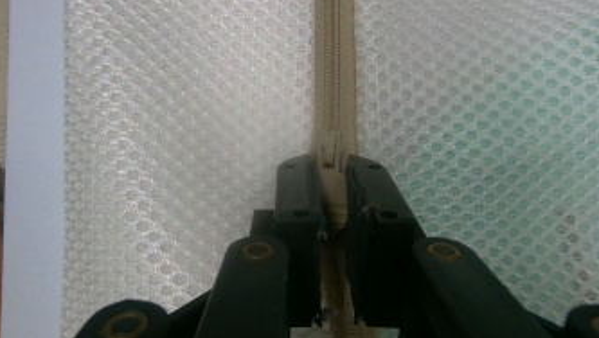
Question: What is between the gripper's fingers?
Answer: The zipper's pull tab

Question: What distance separates the point at (178, 6) from the camera in meters? A rough figure will do.
Answer: 0.12

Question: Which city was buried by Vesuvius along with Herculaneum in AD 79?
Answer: Pompeii

Question: Please tell me the depth of the point at (441, 44) as seen from the camera. Report lengths in meters. A rough figure will do.
Answer: 0.12

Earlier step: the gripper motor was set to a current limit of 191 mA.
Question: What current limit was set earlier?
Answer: 191 mA

Question: What's the straight distance from the beige zipper at pixel (337, 45) over to the point at (447, 250) in meters? A rough figure will do.
Answer: 0.06

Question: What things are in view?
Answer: A mesh fabric, a zipper with its pull tab, a black gripper and a pale strip along the left edge.

Question: How far is the beige zipper at pixel (337, 45) from where the picture was taken in meters? A rough figure will do.
Answer: 0.11

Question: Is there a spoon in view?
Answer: No, there is no spoon in view.

